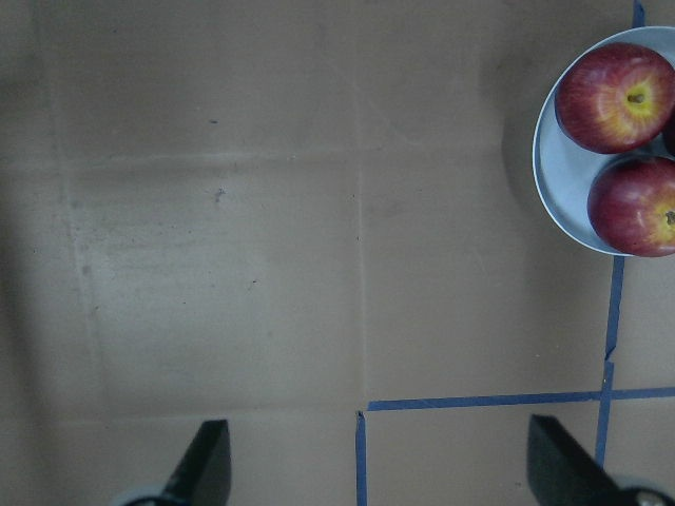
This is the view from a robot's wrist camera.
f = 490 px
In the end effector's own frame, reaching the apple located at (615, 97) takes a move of seventeen centimetres right, fifteen centimetres up and nineteen centimetres forward.
